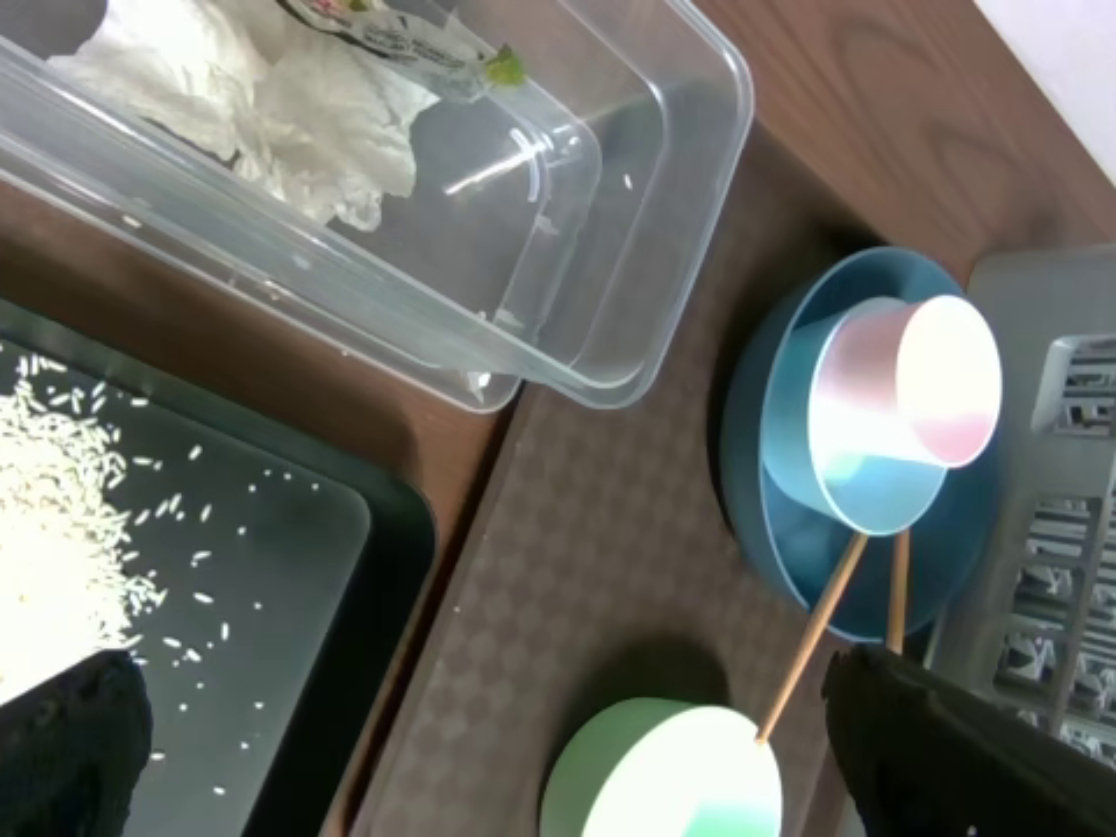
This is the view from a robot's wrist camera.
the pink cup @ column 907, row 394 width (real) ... 8.7 centimetres.
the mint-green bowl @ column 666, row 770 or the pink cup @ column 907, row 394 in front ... The pink cup.
